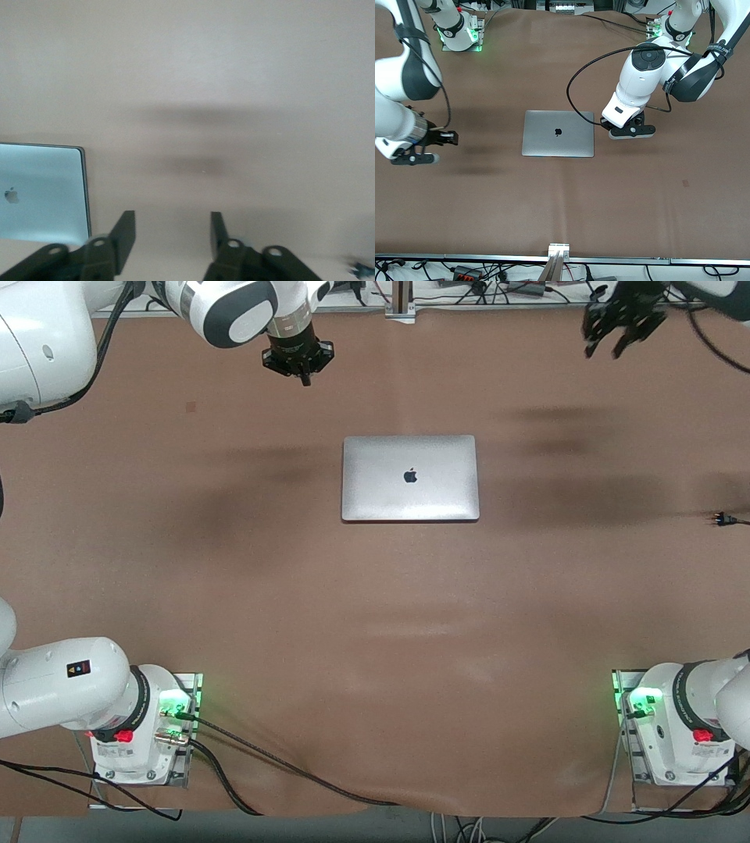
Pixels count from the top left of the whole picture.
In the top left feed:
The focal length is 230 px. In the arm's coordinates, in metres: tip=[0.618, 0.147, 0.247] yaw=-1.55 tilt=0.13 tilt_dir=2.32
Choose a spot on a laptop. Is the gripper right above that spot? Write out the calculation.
Laptop: at (41, 193)
Where the gripper would land: (195, 146)
Offset right in the picture ≈ -0.306 m
Offset up in the picture ≈ -0.095 m
Picture right, in the arm's axes = (cos(yaw), sin(yaw)) = (cos(-1.55), sin(-1.55)) = (0.021, -1.000)
Picture up, in the arm's axes = (-sin(yaw), cos(yaw)) = (1.000, 0.021)
Move = offset right × picture right + offset up × picture up = -0.306 × (0.021, -1.000) + (-0.095) × (1.000, 0.021) = (-0.101, 0.304) m
Target = tip + move = (0.618, 0.147) + (-0.101, 0.304) = (0.517, 0.451) m
Length of the move = √((-0.101)² + 0.304²) = 0.320 m
Lined up (within 0.02 m)? 0.320 ≥ 0.02, so no
